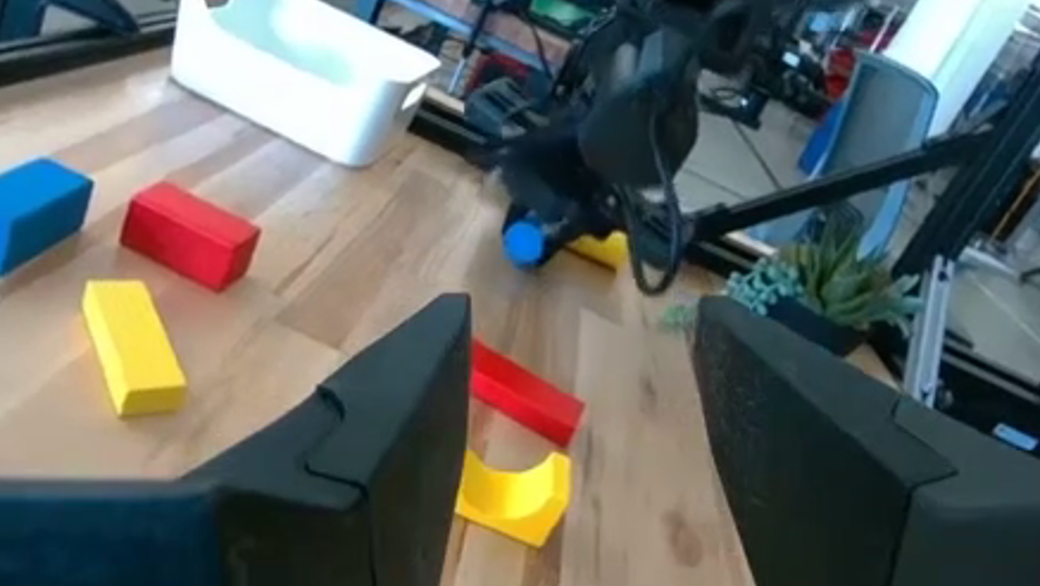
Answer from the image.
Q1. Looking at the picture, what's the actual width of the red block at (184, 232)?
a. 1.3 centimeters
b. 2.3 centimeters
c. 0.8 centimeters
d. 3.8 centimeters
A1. d. 3.8 centimeters

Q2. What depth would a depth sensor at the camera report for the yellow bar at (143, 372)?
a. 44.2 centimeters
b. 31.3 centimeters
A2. b. 31.3 centimeters

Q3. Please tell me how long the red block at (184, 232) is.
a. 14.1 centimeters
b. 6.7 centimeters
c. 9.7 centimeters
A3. b. 6.7 centimeters

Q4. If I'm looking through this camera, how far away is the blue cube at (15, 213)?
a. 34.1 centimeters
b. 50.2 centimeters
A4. a. 34.1 centimeters

